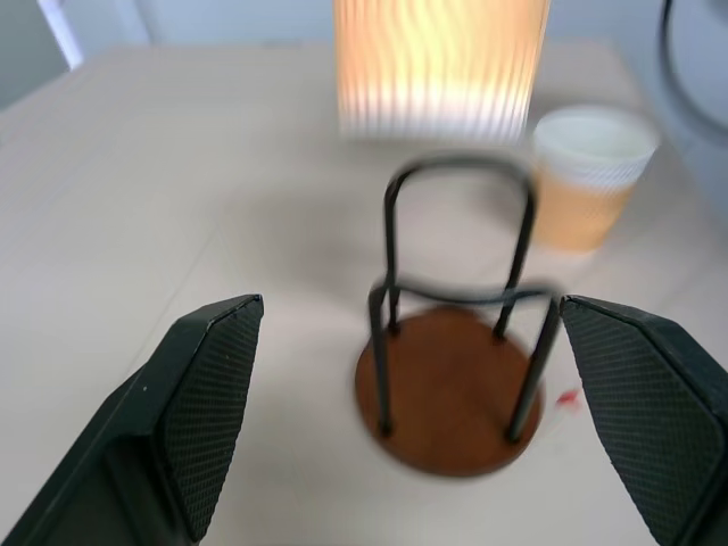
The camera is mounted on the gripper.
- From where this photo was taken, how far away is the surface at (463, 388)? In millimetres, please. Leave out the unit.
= 249
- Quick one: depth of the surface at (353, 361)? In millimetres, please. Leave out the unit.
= 275
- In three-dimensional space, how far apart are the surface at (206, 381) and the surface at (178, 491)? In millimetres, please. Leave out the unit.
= 16
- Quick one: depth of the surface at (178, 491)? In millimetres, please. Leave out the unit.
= 63
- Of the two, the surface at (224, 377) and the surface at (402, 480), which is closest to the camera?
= surface at (224, 377)
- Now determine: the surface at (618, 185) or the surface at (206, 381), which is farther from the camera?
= surface at (618, 185)
